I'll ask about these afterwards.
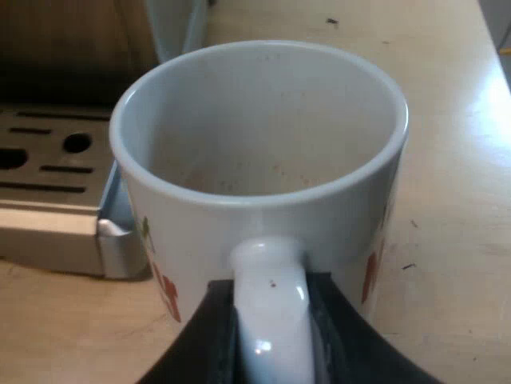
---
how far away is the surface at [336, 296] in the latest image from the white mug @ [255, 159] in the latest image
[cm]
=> I'd say 9.5 cm.
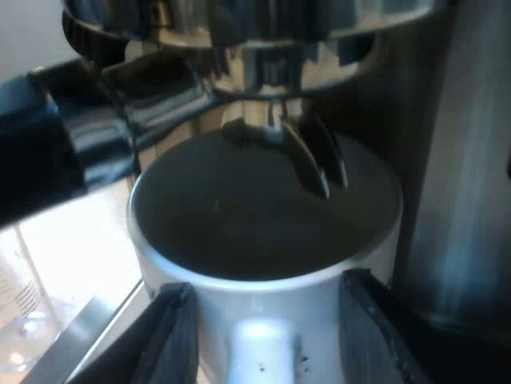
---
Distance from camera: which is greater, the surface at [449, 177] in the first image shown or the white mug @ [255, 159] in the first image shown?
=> That's the surface at [449, 177] in the first image shown.
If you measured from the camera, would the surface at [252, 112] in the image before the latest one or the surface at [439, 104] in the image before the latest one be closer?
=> The surface at [252, 112] in the image before the latest one is nearer the lens.
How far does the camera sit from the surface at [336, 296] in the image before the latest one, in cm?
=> 9.7 cm or so.
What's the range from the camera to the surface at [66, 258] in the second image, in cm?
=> Roughly 33.8 cm from the viewpoint.
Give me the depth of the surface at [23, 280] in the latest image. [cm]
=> Somewhere near 25.3 cm.
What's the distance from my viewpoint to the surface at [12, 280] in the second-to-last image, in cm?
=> Its depth is about 32.8 cm.
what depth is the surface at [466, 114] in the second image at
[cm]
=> Around 15.2 cm.
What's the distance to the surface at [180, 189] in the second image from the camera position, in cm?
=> Estimated at 16.9 cm.
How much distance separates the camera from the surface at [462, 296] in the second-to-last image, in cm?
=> 32.3 cm, roughly.
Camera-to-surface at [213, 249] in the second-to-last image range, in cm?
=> Close to 12.0 cm.
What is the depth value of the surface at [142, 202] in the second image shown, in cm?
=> 15.1 cm, roughly.
